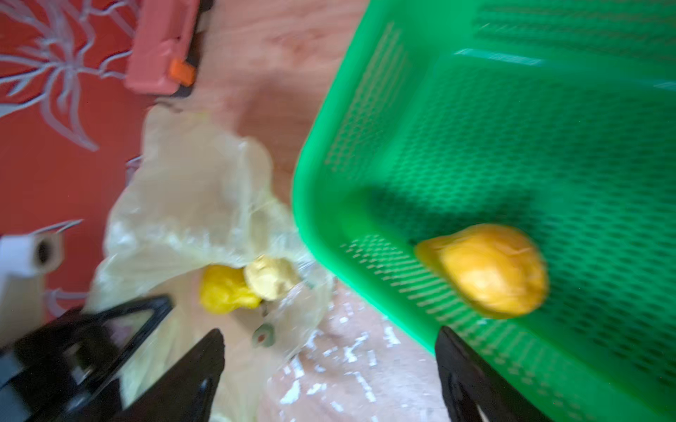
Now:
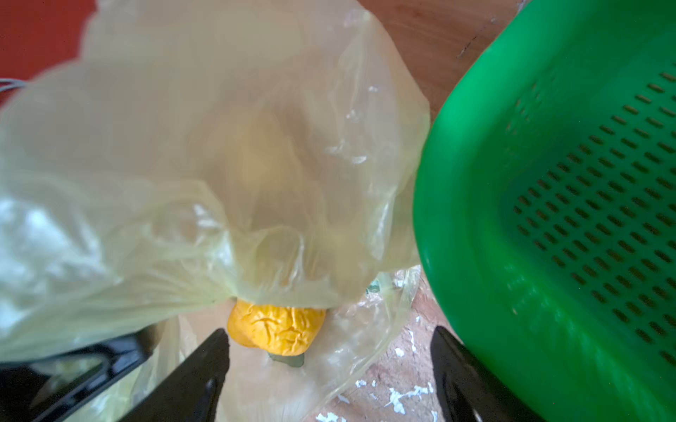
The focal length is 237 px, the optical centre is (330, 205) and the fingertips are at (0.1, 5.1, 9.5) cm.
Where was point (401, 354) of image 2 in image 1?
[345, 321]
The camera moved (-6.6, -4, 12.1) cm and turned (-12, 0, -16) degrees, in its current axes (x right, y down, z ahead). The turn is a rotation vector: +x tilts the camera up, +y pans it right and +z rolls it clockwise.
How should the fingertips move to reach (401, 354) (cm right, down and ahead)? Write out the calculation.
Match in image 1: (345, 321)
Lens distortion: small
Without the rotation = (345, 321) rotated by (12, 0, 16) degrees = (320, 265)
Disparity in y = 265 - 354 = -89 px
Pixels from centre = 265 - 205 = 60 px
Depth = (focal length × move down - pixels from centre × move ahead) / disparity = (237 × (-4) - 60 × 12.1) / (-89) = (-948 - 726) / (-89) = -1674 / (-89) = 18.8 cm
Right of the camera ≈ 5.6 cm
Down from the camera ≈ 11.0 cm
From the fingertips = (right, down, depth) - fingertips = (5.6, 11.0, 18.8) - (0.1, 5.1, 9.5) = (5.5, 5.9, 9.3) cm
Between the fingers? no
